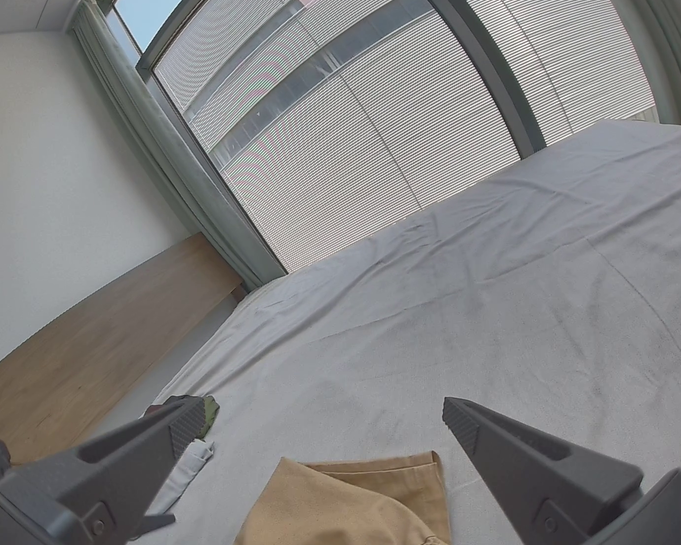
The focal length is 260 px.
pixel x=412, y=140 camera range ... 40.1 in
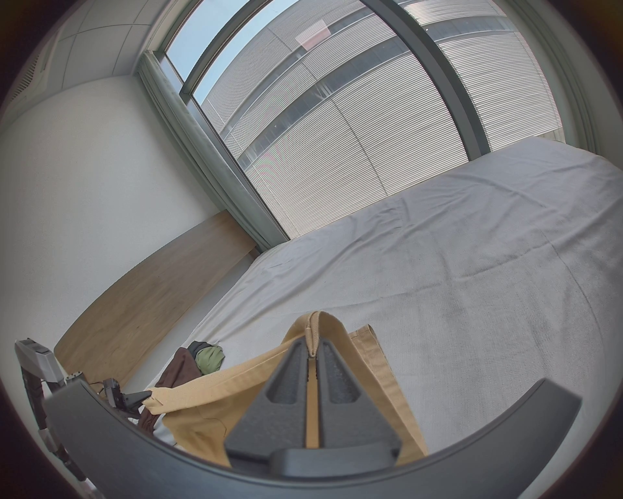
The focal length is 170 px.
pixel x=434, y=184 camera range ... 22.8 in
